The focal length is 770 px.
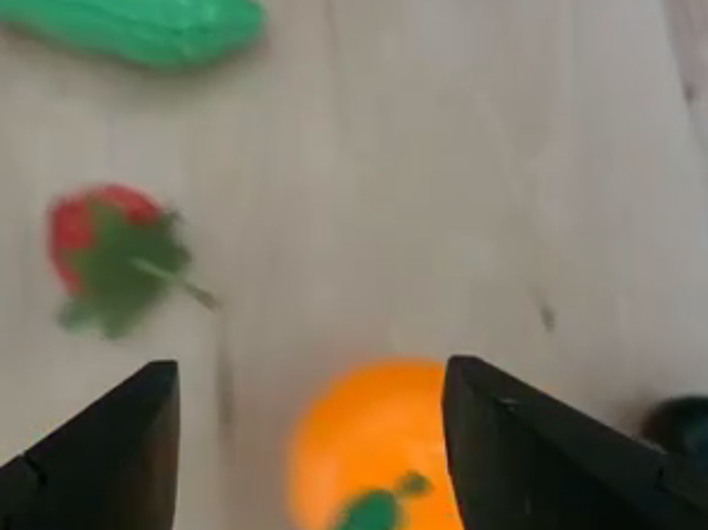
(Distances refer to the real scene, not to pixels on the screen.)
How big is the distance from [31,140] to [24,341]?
5.7 centimetres

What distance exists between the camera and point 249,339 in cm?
20.5

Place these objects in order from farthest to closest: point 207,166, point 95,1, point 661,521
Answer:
point 207,166 > point 95,1 > point 661,521

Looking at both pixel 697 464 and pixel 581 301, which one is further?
pixel 581 301

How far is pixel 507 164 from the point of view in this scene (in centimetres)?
22.2

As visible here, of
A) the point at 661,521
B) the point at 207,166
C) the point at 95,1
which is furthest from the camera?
the point at 207,166

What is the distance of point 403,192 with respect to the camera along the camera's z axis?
217 millimetres

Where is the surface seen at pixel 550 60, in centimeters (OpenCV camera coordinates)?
(5.4, -5.8, 22.9)

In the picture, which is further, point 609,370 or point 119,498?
point 609,370

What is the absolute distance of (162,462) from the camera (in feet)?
0.29

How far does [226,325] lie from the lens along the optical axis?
8.06 inches

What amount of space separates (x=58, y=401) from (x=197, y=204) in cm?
6.5

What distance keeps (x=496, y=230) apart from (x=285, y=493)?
0.298 ft

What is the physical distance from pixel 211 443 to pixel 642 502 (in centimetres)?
14.6

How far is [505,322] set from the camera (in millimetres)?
215

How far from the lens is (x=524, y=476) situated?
78 mm

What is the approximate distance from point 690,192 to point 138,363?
0.16m

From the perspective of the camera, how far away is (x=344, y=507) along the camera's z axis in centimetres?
16.3

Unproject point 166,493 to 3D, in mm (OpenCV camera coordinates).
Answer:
(-23, 28, 91)

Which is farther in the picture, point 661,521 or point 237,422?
point 237,422

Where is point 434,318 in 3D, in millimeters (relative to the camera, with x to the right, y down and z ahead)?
(21, 14, 213)

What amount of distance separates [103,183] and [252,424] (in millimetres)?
78

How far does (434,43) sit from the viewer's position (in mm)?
225
